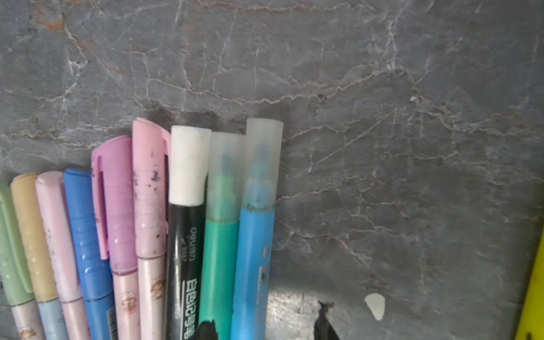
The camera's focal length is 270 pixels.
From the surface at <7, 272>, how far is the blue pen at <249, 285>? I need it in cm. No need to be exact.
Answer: Straight line: 12 cm.
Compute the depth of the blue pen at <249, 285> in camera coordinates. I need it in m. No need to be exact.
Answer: Around 0.11 m.
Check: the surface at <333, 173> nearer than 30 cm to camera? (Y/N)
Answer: Y.
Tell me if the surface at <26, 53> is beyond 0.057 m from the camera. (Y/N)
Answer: Y.
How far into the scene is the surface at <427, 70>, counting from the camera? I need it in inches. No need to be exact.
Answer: Estimated at 4 in.
